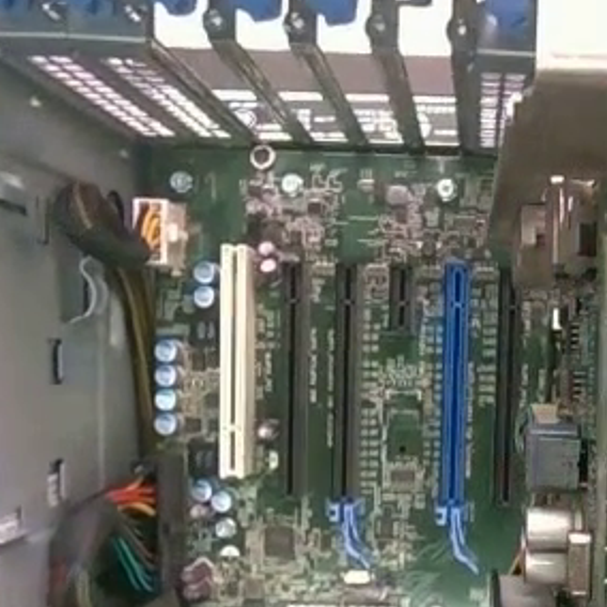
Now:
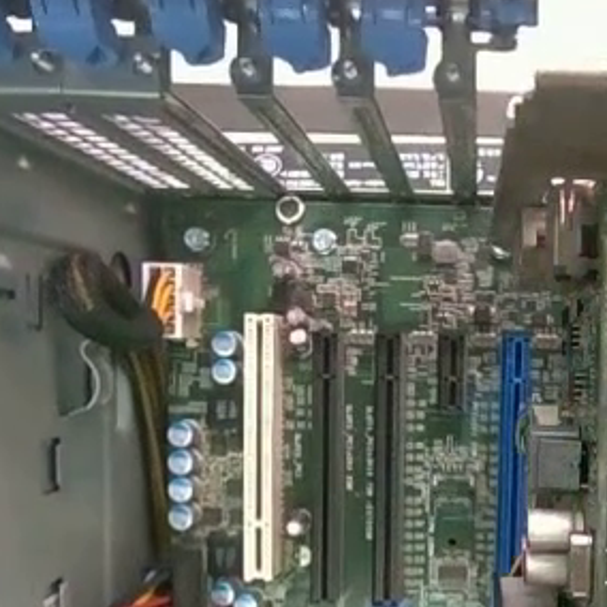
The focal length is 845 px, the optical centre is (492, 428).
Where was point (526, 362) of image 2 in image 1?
[466, 290]
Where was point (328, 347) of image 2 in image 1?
[294, 276]
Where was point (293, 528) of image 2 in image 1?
[263, 433]
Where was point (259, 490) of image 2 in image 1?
[233, 399]
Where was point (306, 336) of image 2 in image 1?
[276, 266]
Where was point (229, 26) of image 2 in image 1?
out of view
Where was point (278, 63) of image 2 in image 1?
[240, 13]
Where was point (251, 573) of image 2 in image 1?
[226, 472]
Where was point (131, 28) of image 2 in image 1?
out of view
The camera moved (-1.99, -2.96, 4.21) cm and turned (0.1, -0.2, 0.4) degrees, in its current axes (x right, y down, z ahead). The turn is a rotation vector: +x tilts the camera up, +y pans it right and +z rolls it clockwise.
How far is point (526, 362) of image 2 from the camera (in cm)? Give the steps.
Same point in image 1: (466, 290)
Lens distortion: small
Corrected for the turn = (466, 290) rotated by (-0.1, 0.2, -0.4) degrees = (468, 292)
Parallax in y = 292 − 362 = -70 px
Pixels from centre = 292 − 428 = -136 px
Depth = (focal length × move down − pixels from centre × move ahead) ÷ parallax = (845 × (-2.96) − (-136) × 4.21) ÷ (-70) = (-2501.2 − (-572.56)) ÷ (-70) = -1928.64 ÷ (-70) = 27.6 cm
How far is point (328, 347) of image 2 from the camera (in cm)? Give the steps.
Same point in image 1: (294, 276)
Lens distortion: small
Corrected for the turn = (294, 276) rotated by (-0.1, 0.2, -0.4) degrees = (296, 279)
Parallax in y = 279 − 347 = -68 px
Pixels from centre = 279 − 428 = -149 px
Depth = (focal length × move down − pixels from centre × move ahead) ÷ parallax = (845 × (-2.96) − (-149) × 4.21) ÷ (-68) = (-2501.2 − (-627.29)) ÷ (-68) = -1873.91 ÷ (-68) = 27.6 cm
